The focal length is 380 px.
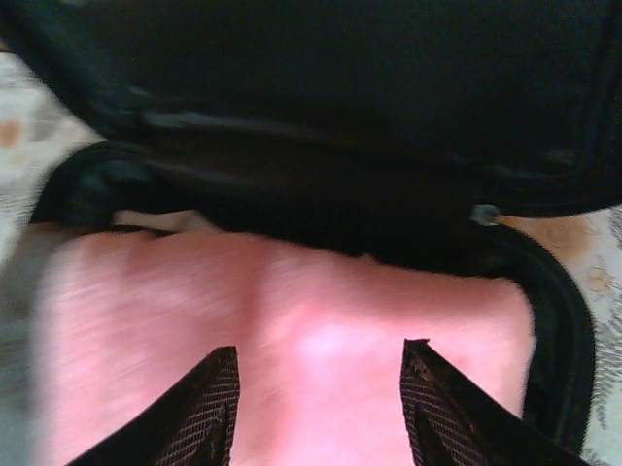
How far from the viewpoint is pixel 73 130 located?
44.2cm

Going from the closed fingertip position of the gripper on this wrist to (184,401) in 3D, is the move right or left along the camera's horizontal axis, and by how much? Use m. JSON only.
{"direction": "left", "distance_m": 0.024}

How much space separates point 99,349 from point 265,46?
0.185m

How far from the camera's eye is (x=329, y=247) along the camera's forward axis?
0.261 metres

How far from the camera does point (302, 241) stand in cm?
26.7

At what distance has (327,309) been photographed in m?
0.151

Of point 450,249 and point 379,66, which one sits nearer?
point 379,66

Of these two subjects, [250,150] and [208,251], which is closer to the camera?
[208,251]

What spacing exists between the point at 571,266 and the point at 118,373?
0.303 metres

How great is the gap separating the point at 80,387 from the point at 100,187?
6.47 inches

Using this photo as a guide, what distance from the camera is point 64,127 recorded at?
0.447 meters

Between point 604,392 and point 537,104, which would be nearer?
point 537,104

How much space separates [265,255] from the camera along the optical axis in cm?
17.9

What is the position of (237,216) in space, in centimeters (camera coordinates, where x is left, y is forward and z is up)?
(5.5, 27.9, 1.5)

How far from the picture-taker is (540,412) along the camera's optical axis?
0.176 meters

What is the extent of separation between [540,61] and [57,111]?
20.21 inches

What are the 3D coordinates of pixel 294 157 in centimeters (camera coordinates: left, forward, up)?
(1.1, 23.2, 4.8)

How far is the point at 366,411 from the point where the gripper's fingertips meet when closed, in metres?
0.066

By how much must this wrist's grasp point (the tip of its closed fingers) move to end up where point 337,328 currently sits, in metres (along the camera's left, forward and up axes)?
(-0.008, 0.053, -0.004)

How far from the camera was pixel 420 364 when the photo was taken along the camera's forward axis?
0.079 m

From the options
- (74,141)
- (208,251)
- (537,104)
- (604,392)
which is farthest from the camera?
(74,141)

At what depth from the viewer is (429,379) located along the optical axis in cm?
7.3

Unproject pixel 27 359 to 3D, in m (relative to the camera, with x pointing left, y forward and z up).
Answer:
(0.169, 0.222, -0.073)

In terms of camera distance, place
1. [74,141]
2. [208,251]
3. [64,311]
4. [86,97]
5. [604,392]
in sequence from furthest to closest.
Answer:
[74,141], [86,97], [604,392], [64,311], [208,251]

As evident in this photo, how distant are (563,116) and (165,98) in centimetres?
24.5

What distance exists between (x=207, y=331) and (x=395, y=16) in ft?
0.525

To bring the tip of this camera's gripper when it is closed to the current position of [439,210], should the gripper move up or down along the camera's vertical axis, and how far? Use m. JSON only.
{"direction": "up", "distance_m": 0.046}
